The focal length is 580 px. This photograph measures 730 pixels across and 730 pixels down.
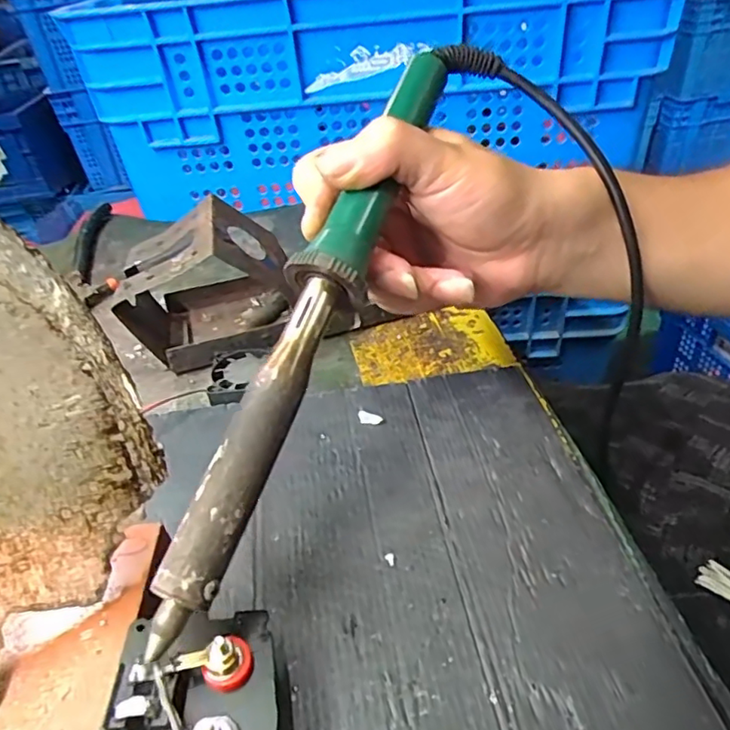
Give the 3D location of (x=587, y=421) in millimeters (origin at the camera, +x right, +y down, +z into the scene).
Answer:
(203, 52, 526)

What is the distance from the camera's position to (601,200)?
0.271 m

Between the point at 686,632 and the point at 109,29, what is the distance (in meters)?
0.612

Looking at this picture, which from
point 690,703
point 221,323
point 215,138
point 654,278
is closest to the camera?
point 690,703

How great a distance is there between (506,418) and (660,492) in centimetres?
21.5

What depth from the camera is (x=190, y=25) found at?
508mm

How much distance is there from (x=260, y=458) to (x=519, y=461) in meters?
0.131

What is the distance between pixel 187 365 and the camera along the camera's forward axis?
351mm

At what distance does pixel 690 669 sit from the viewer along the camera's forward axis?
0.644 feet

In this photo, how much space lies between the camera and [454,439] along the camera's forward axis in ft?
0.931

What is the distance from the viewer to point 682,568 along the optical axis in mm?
377

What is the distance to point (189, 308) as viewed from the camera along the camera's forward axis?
0.404m

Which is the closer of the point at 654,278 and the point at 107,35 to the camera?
the point at 654,278

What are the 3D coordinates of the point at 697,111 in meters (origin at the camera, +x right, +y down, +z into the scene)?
(1.139, -0.868, 1.975)

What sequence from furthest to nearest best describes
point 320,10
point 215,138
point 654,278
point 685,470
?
1. point 215,138
2. point 320,10
3. point 685,470
4. point 654,278

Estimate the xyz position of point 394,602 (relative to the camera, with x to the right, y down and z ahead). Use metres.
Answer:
(0.012, 0.092, 0.224)

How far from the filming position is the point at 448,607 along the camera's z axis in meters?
0.219

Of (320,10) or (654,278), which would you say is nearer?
(654,278)

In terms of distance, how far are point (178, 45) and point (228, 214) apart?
277 mm

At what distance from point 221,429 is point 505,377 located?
0.157m

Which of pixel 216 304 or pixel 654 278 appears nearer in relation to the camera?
pixel 654 278

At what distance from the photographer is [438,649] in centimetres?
20.7

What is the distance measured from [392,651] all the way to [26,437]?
0.483 ft
